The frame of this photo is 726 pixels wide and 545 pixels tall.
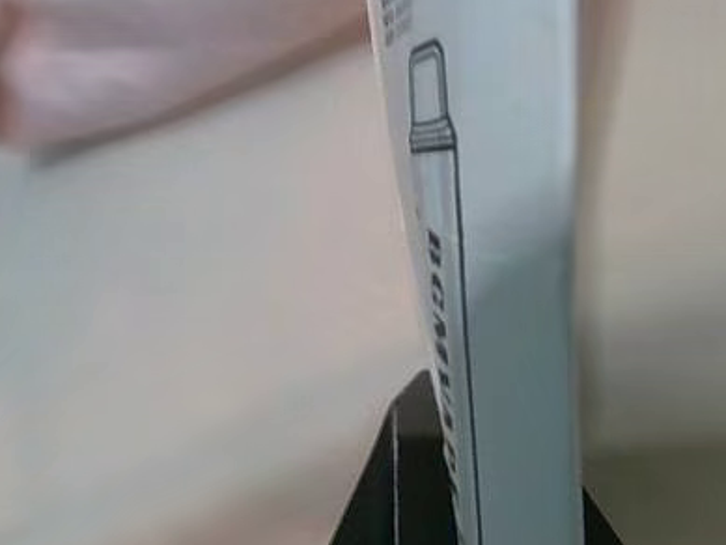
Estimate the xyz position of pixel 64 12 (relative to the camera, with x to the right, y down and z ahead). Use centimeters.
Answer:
(-8.1, -7.1, 20.9)

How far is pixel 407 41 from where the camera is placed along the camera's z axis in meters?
0.066

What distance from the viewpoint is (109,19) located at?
0.662ft

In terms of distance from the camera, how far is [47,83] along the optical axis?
0.226 meters

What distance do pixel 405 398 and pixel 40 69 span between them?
18.4cm

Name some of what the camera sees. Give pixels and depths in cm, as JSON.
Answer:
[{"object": "white printed packet", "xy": [482, 137], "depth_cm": 5.6}]

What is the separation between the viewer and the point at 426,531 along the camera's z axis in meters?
0.072

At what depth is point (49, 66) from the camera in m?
0.222

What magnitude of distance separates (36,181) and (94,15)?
0.208 feet

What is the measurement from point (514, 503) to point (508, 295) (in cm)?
1.6

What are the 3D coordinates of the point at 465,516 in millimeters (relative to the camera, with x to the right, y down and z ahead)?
(9, 21, 65)

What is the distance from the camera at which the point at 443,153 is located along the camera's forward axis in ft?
0.198

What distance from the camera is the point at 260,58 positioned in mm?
181

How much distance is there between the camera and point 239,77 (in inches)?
7.52
